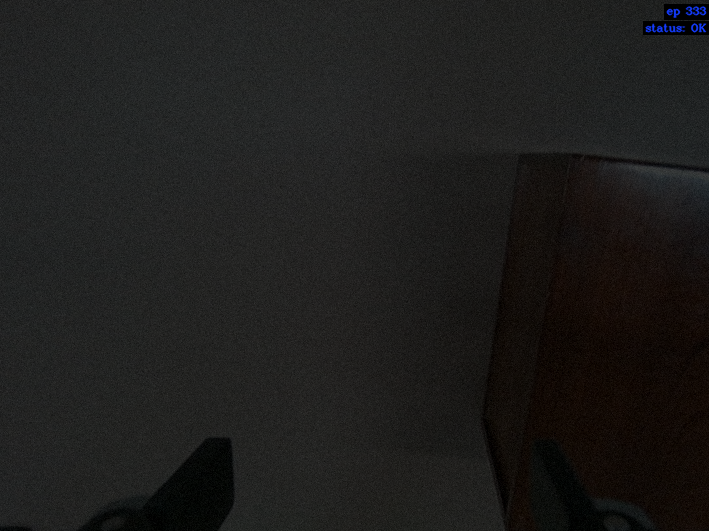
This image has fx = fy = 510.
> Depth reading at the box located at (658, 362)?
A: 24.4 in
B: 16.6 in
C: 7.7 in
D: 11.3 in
B: 16.6 in
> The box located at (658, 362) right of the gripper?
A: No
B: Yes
B: Yes
